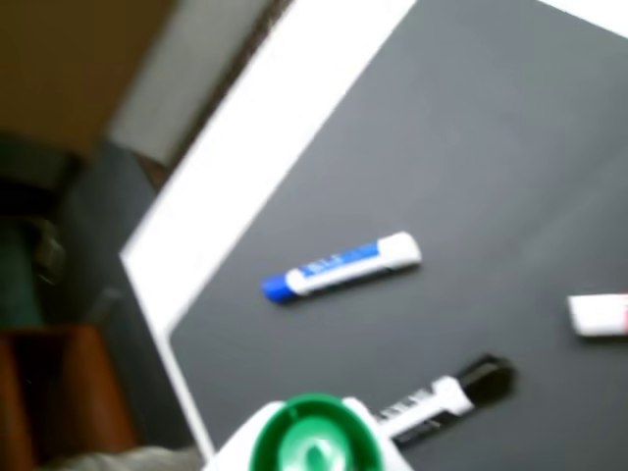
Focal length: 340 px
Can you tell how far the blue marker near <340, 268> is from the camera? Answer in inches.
about 9.4 inches
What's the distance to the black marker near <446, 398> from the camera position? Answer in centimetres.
about 18.8 centimetres
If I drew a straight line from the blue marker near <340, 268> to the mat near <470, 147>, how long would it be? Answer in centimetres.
about 11.4 centimetres
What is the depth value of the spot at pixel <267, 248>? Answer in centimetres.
about 29.8 centimetres
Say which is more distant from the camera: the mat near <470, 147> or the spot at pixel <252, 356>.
the spot at pixel <252, 356>
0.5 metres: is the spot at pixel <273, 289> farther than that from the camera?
no
